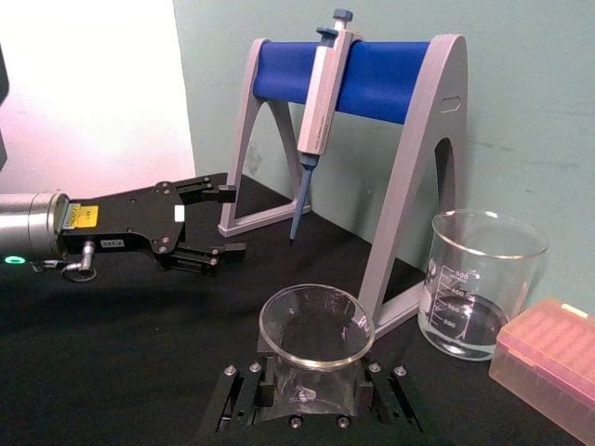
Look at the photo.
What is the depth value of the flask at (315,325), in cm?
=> About 17.3 centimetres.
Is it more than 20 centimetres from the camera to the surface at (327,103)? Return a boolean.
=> true
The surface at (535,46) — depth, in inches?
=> It's roughly 12.3 inches from the lens.
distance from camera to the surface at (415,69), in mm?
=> Depth: 307 millimetres.
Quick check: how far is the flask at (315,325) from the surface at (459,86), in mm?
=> Looks like 240 millimetres.
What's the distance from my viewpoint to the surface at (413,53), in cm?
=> 30.7 centimetres, roughly.
